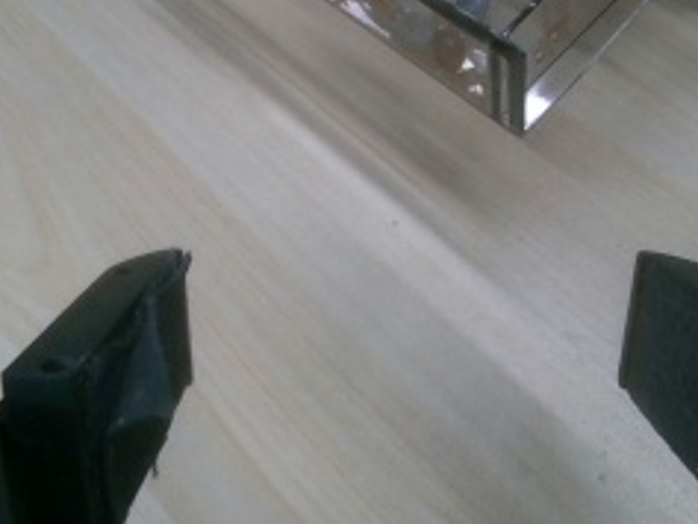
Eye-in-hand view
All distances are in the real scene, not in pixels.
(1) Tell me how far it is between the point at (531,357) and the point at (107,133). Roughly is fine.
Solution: 132 millimetres
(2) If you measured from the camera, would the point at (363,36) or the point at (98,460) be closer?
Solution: the point at (98,460)
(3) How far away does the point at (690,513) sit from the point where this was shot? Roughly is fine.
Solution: 130 millimetres
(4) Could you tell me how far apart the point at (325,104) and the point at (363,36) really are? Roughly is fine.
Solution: 25 millimetres
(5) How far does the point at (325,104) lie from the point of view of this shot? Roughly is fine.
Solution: 179 millimetres
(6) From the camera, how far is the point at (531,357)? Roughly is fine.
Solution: 146 millimetres
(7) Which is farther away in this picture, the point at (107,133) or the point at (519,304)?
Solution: the point at (107,133)
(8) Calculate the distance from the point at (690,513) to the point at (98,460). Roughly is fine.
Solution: 118 millimetres
